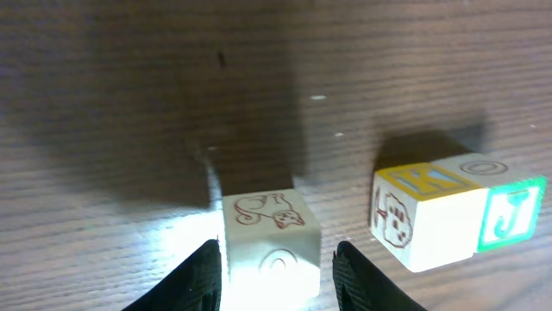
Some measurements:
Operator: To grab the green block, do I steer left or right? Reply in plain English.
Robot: Should be right.
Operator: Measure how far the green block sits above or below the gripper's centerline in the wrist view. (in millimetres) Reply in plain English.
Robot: Around 12 mm up, I think.
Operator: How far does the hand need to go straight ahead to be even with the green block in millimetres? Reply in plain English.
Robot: It's 16 mm.
